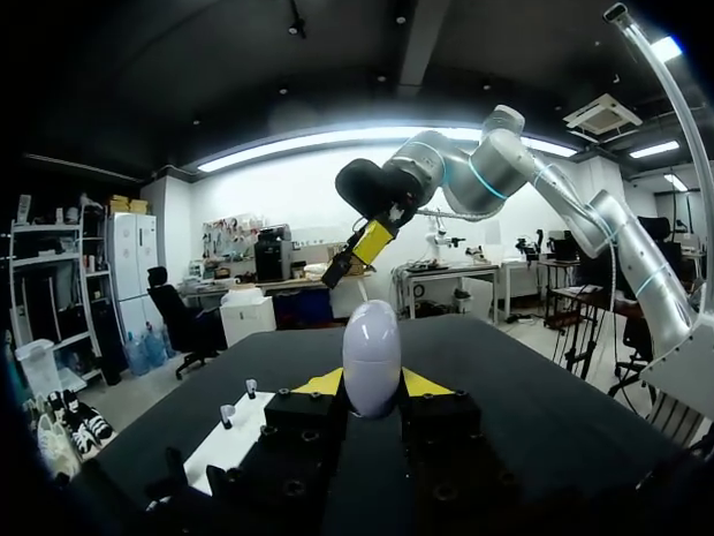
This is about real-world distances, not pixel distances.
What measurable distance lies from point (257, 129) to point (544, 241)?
14.419ft

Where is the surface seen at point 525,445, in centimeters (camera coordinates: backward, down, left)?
(-15.5, 18.4, -17.1)

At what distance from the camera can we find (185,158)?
2.76 m

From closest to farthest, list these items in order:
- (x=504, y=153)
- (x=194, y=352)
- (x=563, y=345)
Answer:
(x=504, y=153) < (x=563, y=345) < (x=194, y=352)

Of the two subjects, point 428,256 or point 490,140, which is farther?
point 428,256

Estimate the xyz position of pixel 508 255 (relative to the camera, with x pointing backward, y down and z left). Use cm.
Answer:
(-291.2, -19.8, -209.3)

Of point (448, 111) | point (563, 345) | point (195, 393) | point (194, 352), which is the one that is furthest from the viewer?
point (448, 111)

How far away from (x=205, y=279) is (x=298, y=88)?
2918 mm

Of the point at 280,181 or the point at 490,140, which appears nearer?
the point at 490,140

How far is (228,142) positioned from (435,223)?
3.03m

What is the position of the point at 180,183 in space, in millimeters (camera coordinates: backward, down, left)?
(-3029, -1393, 2912)

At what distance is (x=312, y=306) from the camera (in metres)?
2.85

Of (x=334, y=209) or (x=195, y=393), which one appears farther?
(x=334, y=209)

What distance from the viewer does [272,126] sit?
8.930ft

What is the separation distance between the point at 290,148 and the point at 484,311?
325.7 centimetres

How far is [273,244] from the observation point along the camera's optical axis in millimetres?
2676

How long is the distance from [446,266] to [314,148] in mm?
2391

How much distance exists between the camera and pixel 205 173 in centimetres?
324.3

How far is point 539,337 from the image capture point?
1.95m

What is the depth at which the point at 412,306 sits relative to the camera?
7.687 feet

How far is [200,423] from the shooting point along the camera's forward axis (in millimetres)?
242

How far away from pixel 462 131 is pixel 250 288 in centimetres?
316.3

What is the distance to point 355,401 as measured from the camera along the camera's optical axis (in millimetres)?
92
